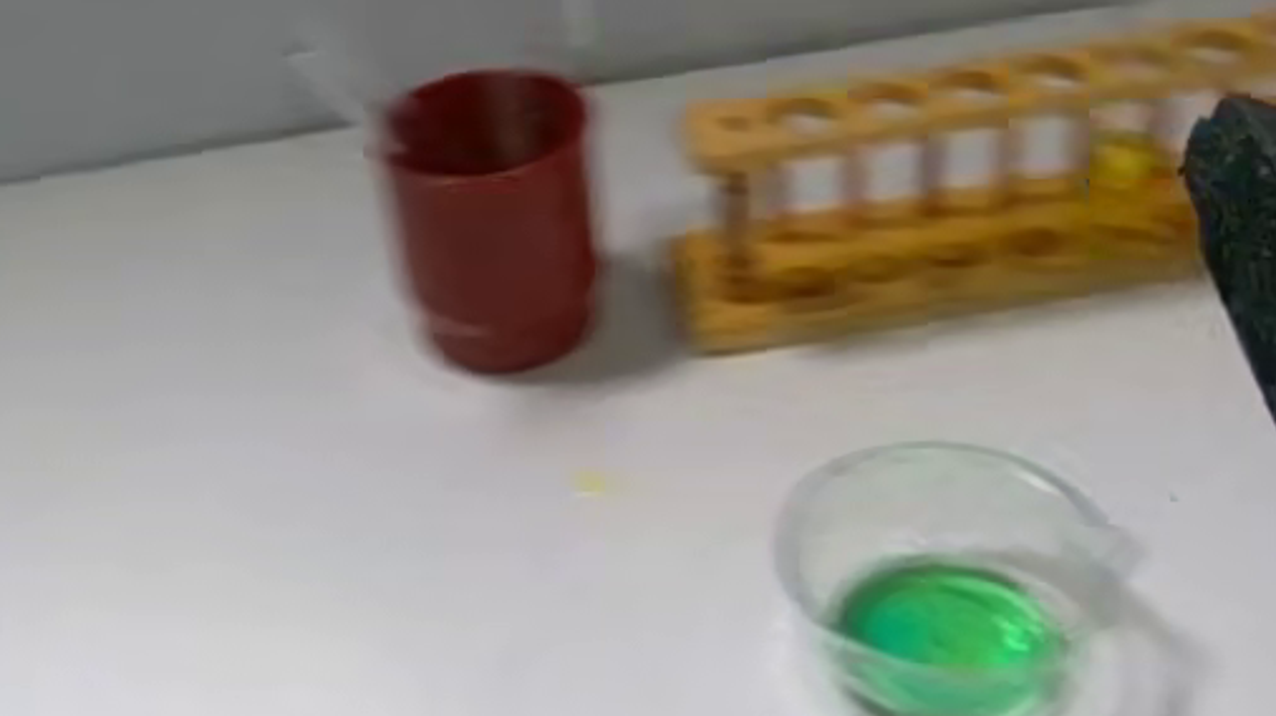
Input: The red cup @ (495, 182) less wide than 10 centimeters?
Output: Yes.
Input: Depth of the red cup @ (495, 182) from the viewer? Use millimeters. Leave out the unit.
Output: 556
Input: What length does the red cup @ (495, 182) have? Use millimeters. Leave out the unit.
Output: 114
